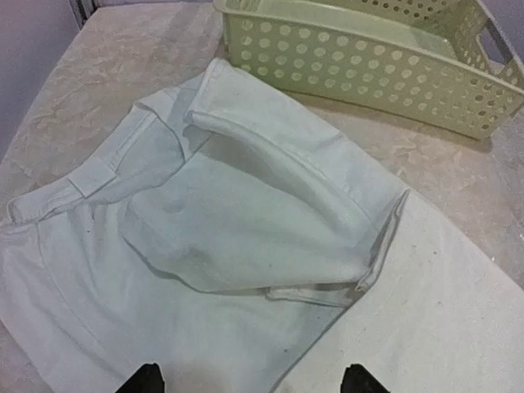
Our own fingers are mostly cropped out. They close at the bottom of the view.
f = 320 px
Q1. The basket at <405, 57> vs the white cloth at <95, 304>, closer to tool tip?
A1. closer: the white cloth

